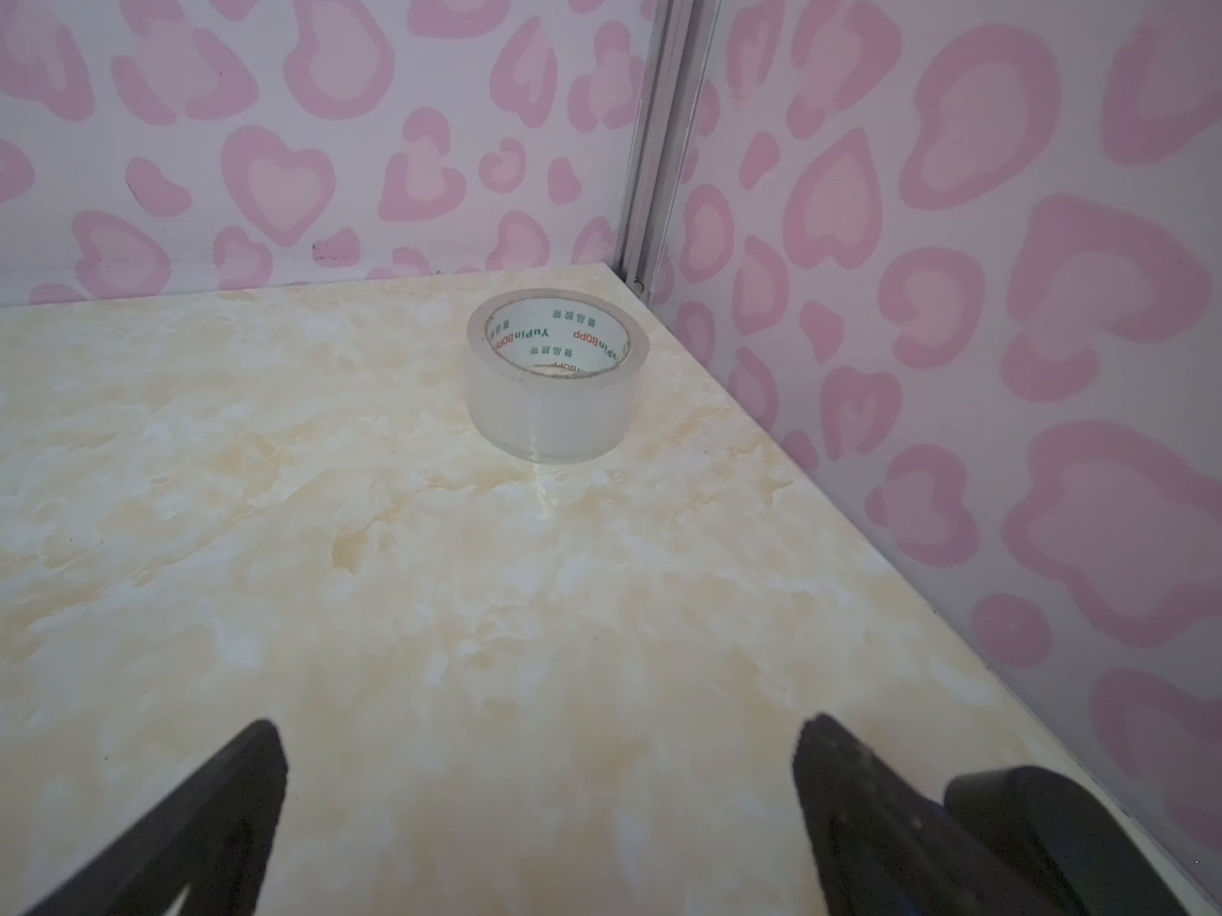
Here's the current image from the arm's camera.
How wide does the tape roll at (558, 353) measure? Measure in cm. Don't use digits. nine centimetres
How much distance separates the camera from the tape roll at (558, 353)? Measure in cm. Don't use digits. thirty-four centimetres
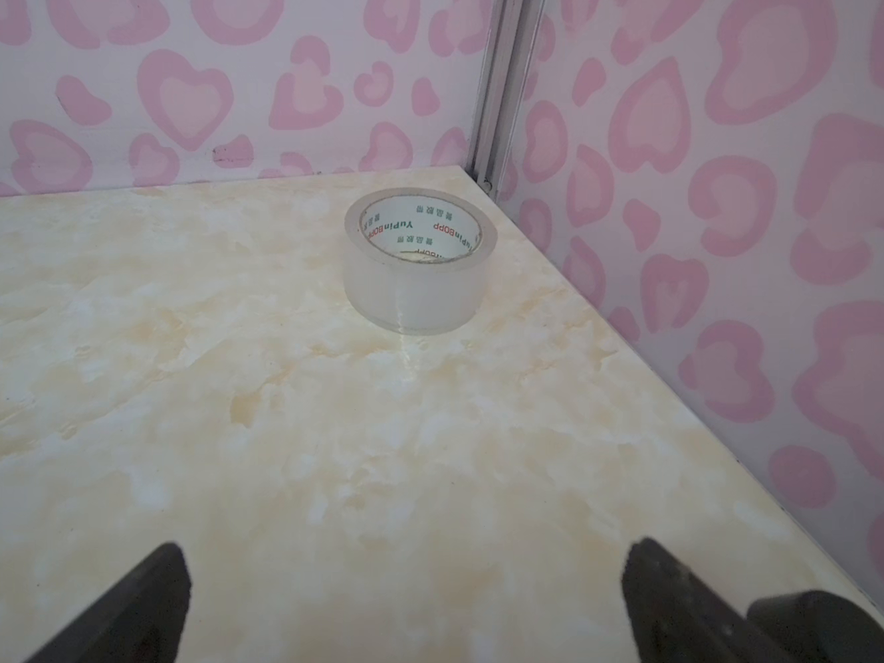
How much distance separates the camera from the tape roll at (417, 235)? Measure in cm. Don't use digits. thirty-four centimetres
